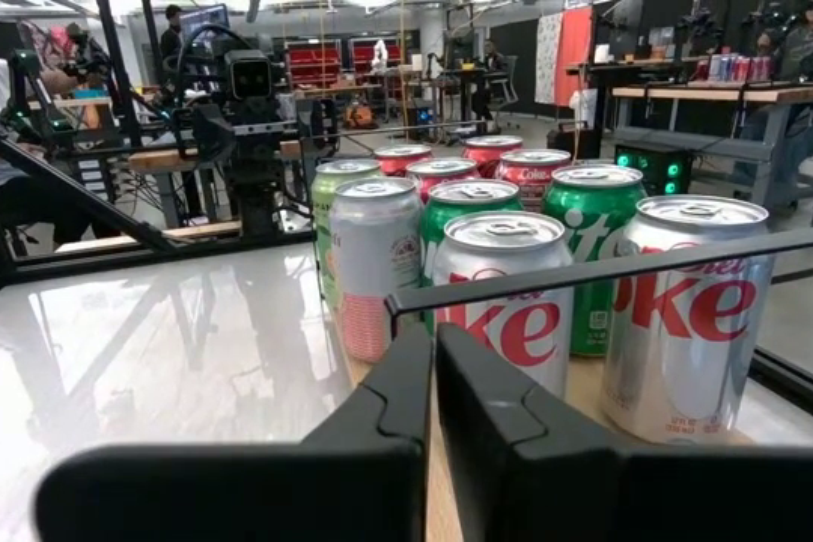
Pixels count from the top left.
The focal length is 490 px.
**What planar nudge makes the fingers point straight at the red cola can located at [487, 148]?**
0.081 m right and 0.005 m up in the gripper frame.

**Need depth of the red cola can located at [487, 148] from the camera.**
I'd say 0.456 m.

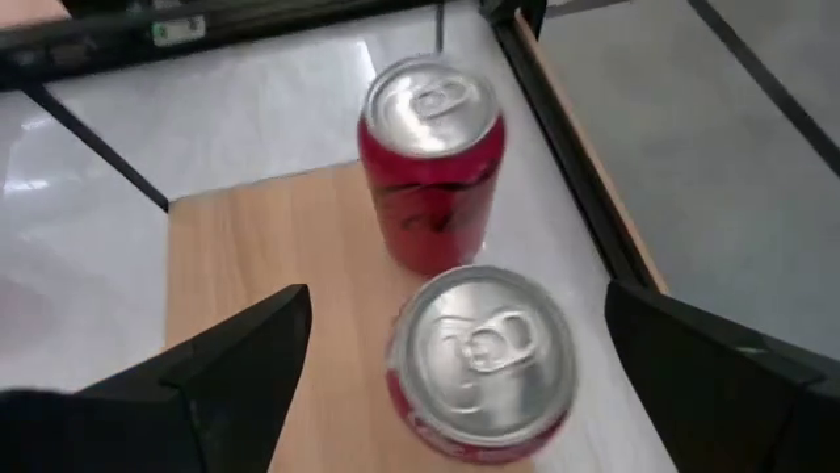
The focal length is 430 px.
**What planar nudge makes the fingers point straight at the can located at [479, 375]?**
0.008 m right and 0.029 m down in the gripper frame.

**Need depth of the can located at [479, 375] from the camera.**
I'd say 0.128 m.

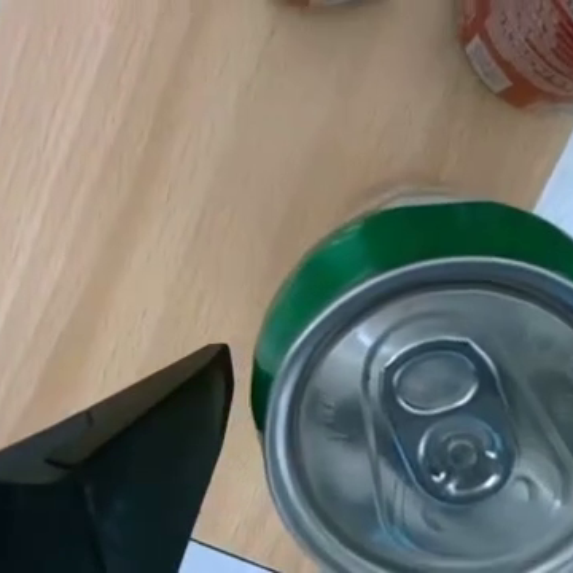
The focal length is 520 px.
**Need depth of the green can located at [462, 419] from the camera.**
I'd say 0.078 m.

